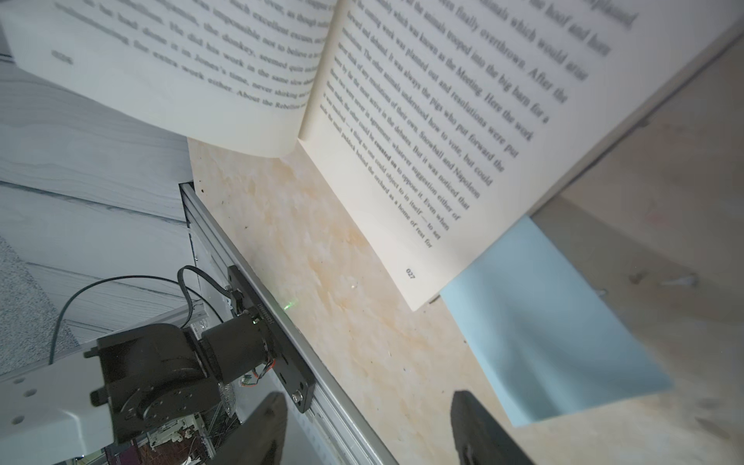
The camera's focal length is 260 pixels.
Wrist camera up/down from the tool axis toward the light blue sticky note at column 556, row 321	up
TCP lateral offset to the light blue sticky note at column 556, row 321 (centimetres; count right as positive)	7
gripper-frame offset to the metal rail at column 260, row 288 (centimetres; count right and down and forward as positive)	(-14, 10, 20)
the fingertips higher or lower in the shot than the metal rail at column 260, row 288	lower
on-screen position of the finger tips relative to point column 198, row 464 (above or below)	above
